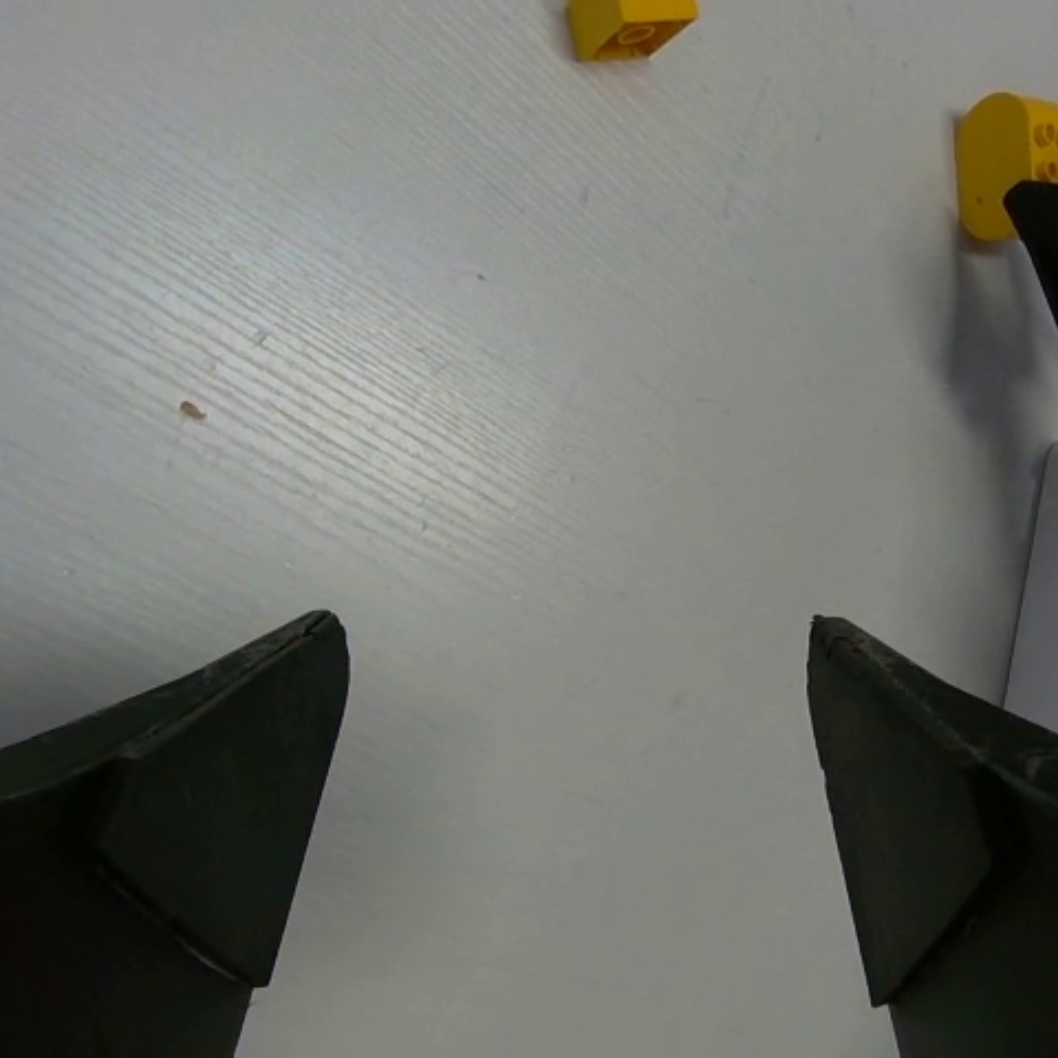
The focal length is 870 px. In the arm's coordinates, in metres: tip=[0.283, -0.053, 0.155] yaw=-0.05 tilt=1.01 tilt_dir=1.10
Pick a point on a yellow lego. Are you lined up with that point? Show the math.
Yellow lego: pixel (1015, 137)
Spot straight below the gripper: (340, 590)
Offset right in the image ≈ 0.283 m
Offset up in the image ≈ 0.194 m
Image right, in the arm's axes = (cos(yaw), sin(yaw)) = (cos(-0.05), sin(-0.05)) = (0.999, -0.050)
Image up, in the arm's axes = (-sin(yaw), cos(yaw)) = (0.050, 0.999)
Move = offset right * image right + offset up * image up = 0.283 * (0.999, -0.050) + 0.194 * (0.050, 0.999) = (0.292, 0.180) m
New position = tip + move = (0.283, -0.053) + (0.292, 0.180) = (0.575, 0.127) m
Distance to move = sqrt(0.292^2 + 0.180^2) = 0.343 m
Lined up (within 0.02 m)? 0.343 >= 0.02, so no
